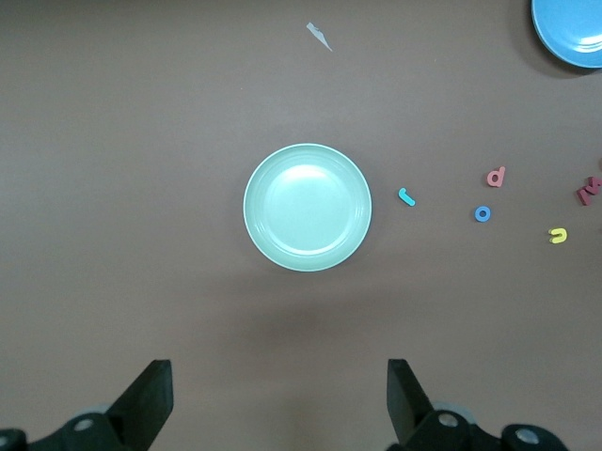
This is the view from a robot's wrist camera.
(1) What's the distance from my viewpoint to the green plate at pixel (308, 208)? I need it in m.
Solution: 0.582 m
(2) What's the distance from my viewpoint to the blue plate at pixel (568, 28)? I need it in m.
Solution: 0.545 m
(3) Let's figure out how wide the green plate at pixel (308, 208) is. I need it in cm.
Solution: 19.8 cm
